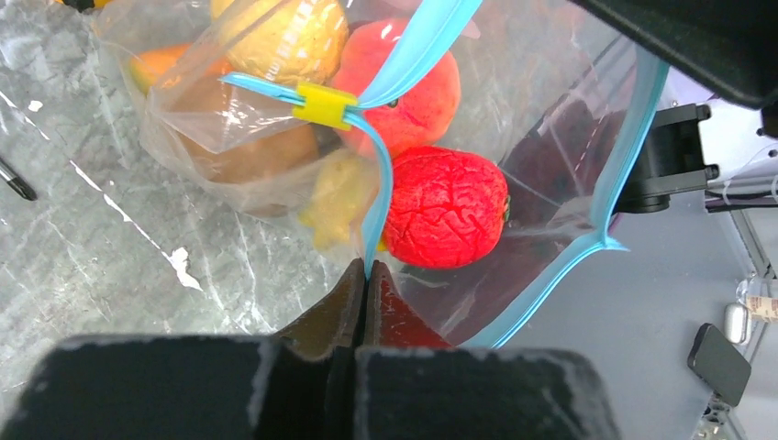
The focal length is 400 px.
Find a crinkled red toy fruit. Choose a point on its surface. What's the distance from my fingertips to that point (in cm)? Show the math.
Where the fingertips would meet: pixel (371, 269), depth ≈ 14.9 cm
Crinkled red toy fruit: pixel (447, 217), depth ≈ 18.7 cm
Ahead = object depth − fingertip depth = 18.7 − 14.9 = 3.8 cm
Right of the fingertips ≈ 3.4 cm
Down from the fingertips ≈ -2.0 cm
Straight-line distance = √(ahead² + right² + down²) = √(3.8² + 3.4² + (-2.0)²) = 5.5 cm
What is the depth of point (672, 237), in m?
0.553
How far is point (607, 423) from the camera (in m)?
0.030
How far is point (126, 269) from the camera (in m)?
0.261
